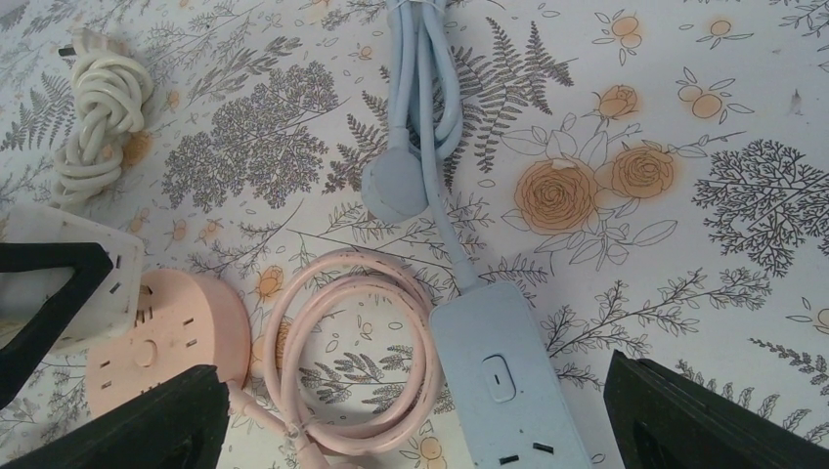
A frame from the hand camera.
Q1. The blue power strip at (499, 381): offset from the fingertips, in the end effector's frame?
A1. right: 30mm, down: 55mm, forward: 59mm

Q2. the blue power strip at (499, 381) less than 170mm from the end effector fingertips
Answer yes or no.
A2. yes

